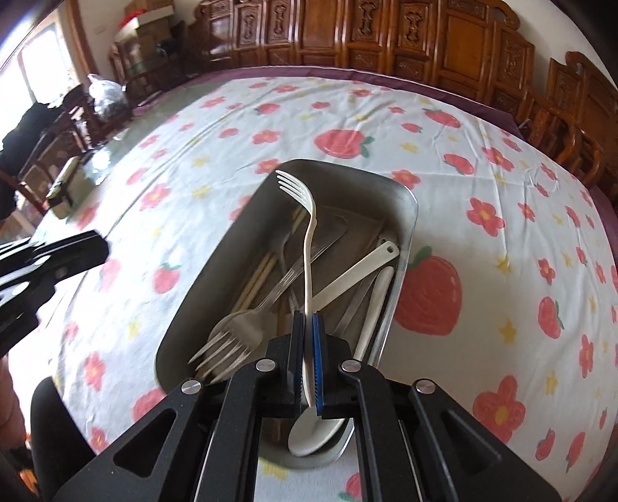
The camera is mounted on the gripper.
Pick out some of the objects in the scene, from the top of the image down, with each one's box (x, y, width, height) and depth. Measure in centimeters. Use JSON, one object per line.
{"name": "gray metal tray", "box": [156, 159, 262, 310], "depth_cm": 20.2}
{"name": "wooden chopstick", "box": [231, 206, 76, 107], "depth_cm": 20.0}
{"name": "silver metal fork", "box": [188, 216, 159, 167], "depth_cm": 15.5}
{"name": "white spoon", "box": [288, 266, 106, 191], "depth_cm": 11.4}
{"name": "metal knife", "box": [332, 269, 48, 68], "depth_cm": 18.7}

